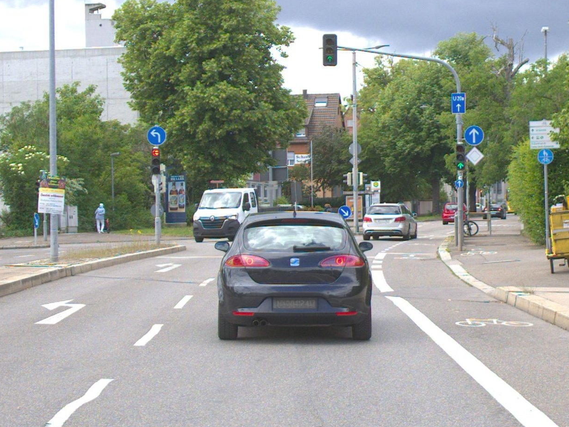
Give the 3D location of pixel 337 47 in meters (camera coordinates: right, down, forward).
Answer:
(1.63, -5.09, 49.08)

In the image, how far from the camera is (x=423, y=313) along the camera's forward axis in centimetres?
2297

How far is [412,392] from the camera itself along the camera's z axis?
13.3m

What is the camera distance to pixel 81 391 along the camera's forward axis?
13.3m

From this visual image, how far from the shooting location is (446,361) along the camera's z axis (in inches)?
626

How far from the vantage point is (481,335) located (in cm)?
1921

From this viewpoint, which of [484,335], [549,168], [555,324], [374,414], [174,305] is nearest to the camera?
[374,414]

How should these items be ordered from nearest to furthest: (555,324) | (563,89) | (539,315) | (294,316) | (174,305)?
(294,316), (555,324), (539,315), (174,305), (563,89)

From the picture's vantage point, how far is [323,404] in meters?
12.6

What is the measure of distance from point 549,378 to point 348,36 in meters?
35.2

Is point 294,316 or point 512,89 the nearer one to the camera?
point 294,316

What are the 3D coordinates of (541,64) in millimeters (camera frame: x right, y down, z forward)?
(10292, -5923, 63601)

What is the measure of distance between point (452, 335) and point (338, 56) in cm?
3071

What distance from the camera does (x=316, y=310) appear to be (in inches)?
662

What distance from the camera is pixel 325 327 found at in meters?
16.7

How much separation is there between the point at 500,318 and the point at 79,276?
12.6m

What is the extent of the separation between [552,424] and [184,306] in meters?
13.2

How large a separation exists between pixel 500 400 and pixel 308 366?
10.2 feet

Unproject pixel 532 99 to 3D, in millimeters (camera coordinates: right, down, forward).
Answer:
(9437, -4310, 60649)

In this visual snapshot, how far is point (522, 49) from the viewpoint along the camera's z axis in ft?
210

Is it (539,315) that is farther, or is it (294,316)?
(539,315)

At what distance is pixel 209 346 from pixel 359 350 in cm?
168

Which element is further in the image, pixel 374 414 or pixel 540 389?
pixel 540 389
